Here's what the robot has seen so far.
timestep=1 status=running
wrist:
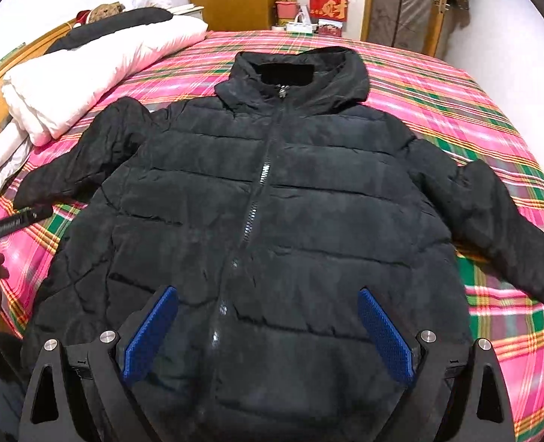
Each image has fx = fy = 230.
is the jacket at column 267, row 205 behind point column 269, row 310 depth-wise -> yep
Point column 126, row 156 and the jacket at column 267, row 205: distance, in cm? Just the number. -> 22.8
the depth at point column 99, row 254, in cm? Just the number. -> 20.2
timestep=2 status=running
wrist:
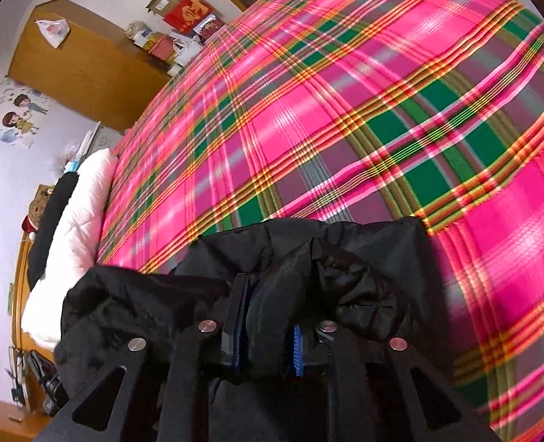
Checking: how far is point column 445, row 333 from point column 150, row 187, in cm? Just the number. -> 62.6
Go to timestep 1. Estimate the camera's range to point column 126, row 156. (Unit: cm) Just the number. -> 28.2
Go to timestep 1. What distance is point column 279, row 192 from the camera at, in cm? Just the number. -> 25.0
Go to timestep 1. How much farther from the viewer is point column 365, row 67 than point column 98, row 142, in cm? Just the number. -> 4.8
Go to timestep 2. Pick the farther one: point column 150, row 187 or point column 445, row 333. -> point column 150, row 187
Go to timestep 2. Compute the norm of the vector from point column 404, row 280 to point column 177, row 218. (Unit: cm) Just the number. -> 37.0
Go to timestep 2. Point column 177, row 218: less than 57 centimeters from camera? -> yep
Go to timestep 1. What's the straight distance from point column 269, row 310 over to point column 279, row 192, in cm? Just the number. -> 12.8
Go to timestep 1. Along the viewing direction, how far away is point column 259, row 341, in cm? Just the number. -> 16.2
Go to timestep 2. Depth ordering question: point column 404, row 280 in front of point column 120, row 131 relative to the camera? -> yep
